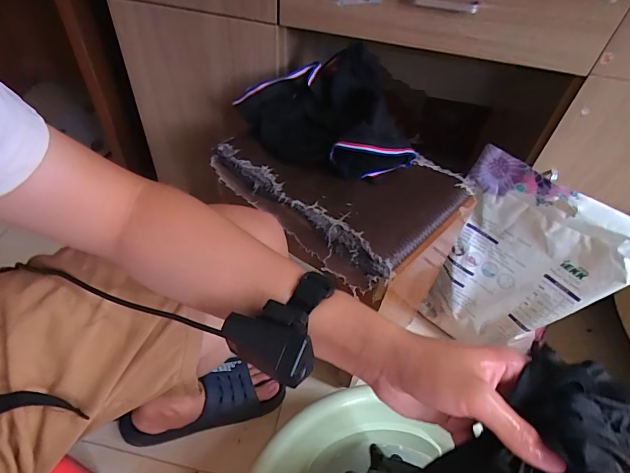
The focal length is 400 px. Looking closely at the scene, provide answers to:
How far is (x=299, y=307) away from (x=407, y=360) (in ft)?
0.281

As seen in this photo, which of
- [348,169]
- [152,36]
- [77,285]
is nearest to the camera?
[77,285]

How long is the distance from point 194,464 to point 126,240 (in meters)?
0.576

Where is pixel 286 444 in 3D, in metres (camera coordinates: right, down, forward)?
(-0.042, 0.309, 0.591)

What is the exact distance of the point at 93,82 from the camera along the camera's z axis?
0.862 metres

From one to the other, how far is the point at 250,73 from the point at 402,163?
0.330m

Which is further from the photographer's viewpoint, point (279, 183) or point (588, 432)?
point (279, 183)

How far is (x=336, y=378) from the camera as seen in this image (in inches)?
32.77

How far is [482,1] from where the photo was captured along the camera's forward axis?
57.1 centimetres

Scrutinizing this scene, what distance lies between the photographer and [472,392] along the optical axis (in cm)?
25.2

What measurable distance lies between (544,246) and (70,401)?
2.555ft

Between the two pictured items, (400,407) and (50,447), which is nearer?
(400,407)

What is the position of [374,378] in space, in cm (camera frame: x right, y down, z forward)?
(4.5, 10.7, 30.0)

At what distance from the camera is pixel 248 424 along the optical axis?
0.781 m

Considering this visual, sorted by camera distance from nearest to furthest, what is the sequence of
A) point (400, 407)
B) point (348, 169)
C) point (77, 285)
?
1. point (400, 407)
2. point (77, 285)
3. point (348, 169)

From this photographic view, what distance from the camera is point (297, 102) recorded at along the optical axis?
26.81 inches

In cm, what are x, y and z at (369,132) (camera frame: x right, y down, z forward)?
(8.0, -15.2, 58.0)

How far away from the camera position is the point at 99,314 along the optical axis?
37.5 cm

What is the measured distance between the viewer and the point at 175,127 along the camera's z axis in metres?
0.834

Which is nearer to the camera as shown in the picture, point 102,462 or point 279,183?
point 279,183

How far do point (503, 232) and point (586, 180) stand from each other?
18.0cm

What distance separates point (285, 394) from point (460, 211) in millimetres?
488

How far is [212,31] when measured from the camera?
0.686 metres
